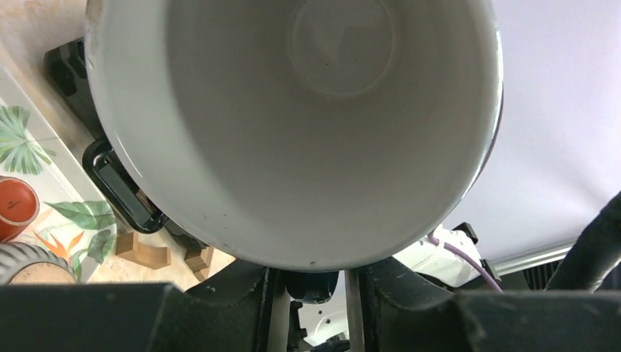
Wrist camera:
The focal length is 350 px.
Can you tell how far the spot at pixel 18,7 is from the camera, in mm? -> 401 millimetres
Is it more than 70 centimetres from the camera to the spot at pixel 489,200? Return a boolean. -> true
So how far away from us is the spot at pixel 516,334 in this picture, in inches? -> 1.2 inches
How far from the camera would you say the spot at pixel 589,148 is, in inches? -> 32.8 inches
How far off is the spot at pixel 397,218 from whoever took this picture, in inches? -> 3.4 inches
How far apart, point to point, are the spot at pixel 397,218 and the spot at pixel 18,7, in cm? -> 51.7 centimetres
